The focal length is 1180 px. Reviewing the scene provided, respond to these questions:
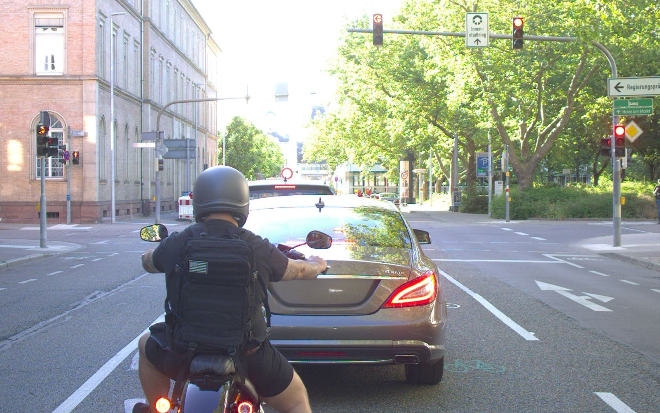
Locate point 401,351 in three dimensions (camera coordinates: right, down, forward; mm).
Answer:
(492, 986, 7867)

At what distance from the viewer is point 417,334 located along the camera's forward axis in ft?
26.0

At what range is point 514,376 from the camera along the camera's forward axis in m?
9.50

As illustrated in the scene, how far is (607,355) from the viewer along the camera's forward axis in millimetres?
10834

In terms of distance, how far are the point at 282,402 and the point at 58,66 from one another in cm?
4545

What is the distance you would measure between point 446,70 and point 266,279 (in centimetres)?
5631

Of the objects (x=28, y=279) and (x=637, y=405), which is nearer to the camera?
(x=637, y=405)

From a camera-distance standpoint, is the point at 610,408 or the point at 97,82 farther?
the point at 97,82

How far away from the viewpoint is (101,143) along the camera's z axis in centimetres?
4830

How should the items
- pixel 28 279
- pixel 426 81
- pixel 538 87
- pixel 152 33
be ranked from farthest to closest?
pixel 426 81 → pixel 152 33 → pixel 538 87 → pixel 28 279

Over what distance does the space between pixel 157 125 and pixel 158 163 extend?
6.34 feet

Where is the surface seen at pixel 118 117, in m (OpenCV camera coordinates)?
(-9.11, -3.67, 51.21)

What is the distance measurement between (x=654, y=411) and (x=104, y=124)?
42.0m

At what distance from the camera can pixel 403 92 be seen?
7200cm

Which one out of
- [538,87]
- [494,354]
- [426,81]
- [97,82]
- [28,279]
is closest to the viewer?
[494,354]

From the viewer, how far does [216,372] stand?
16.1 feet

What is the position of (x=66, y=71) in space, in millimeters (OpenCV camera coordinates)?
(-12031, -5979, 54176)

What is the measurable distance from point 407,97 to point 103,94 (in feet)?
90.9

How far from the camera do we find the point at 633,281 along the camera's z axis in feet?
65.9

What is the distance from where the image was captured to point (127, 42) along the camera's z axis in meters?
53.9

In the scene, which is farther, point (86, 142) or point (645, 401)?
point (86, 142)

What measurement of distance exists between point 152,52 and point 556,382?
174 feet

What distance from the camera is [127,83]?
177 feet
